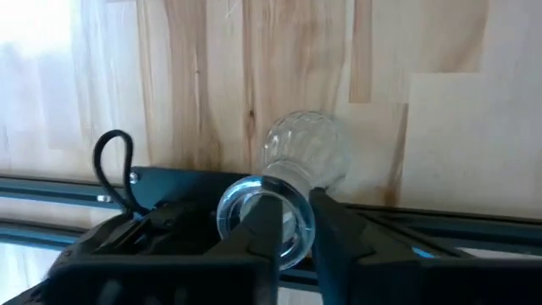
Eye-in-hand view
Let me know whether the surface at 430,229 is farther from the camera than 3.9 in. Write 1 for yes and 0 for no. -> 1
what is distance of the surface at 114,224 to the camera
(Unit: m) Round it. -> 0.17 m
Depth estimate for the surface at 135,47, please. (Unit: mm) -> 240 mm
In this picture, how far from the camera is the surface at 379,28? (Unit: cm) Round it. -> 20 cm
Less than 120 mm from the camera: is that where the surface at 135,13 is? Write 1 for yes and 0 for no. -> 0
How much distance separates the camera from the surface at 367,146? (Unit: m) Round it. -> 0.21 m
